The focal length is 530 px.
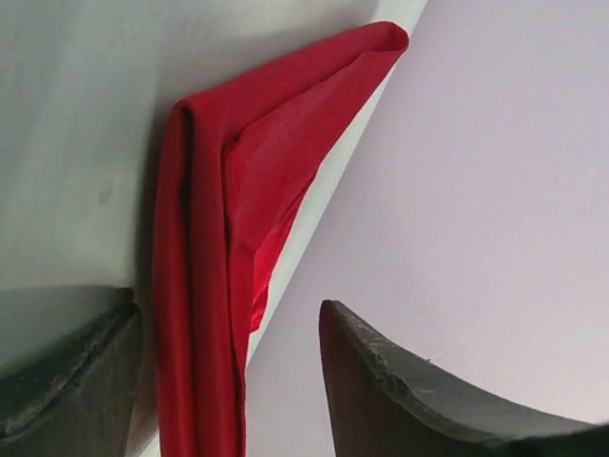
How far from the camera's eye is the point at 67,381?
0.272 ft

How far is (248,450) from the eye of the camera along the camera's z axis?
2.453 ft

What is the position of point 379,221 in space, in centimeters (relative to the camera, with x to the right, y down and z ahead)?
(9.2, -0.8, 69.4)

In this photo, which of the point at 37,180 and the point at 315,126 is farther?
the point at 315,126

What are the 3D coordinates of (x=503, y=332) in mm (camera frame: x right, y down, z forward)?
(241, 129, 684)

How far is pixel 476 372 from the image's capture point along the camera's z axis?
69.2cm

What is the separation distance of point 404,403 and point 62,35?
0.231ft

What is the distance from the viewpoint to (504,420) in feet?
0.225

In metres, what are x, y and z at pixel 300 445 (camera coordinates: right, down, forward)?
(-0.007, 0.303, 0.735)

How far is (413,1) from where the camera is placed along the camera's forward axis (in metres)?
0.452

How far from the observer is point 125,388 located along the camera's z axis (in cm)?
12.3

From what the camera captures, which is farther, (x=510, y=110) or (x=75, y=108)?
(x=510, y=110)

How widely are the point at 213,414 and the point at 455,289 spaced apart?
1.930 feet

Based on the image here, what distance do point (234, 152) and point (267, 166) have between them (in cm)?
4.2

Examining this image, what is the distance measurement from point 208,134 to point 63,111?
4.0cm

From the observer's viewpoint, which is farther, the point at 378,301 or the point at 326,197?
the point at 378,301

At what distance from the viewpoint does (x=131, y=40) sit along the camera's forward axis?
3.27 inches

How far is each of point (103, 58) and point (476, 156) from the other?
64.1 cm

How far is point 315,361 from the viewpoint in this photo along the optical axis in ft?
2.368

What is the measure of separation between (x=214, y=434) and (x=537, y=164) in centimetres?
61.4

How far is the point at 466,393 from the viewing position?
8.7 centimetres

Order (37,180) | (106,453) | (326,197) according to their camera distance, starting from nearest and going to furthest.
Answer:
(37,180) < (106,453) < (326,197)

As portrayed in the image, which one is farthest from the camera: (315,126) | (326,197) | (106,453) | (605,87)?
(605,87)
